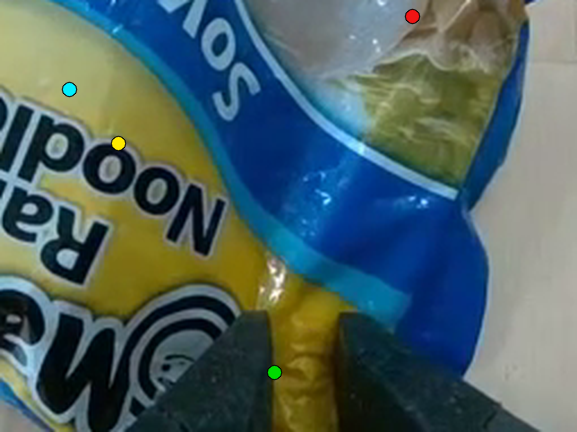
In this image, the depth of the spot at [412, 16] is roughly 10.2 cm.
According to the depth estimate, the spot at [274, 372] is 9.7 cm from the camera.
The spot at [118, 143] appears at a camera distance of 8.7 cm.
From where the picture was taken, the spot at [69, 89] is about 8.6 cm away.
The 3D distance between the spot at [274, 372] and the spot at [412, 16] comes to 5.1 cm.
